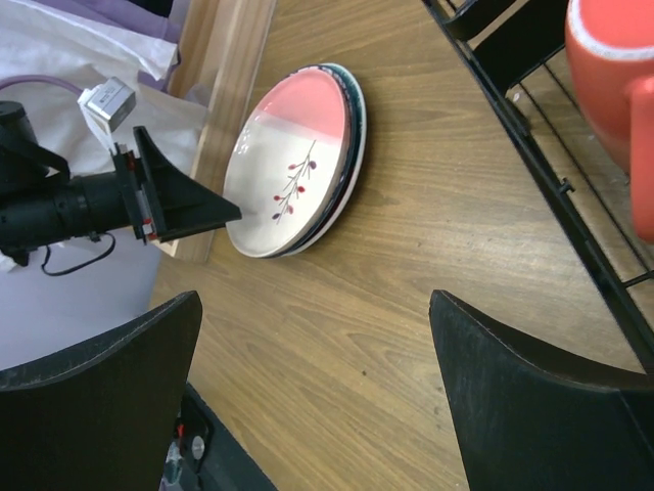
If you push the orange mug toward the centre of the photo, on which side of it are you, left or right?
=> Right.
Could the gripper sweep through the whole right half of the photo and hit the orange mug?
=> Yes.
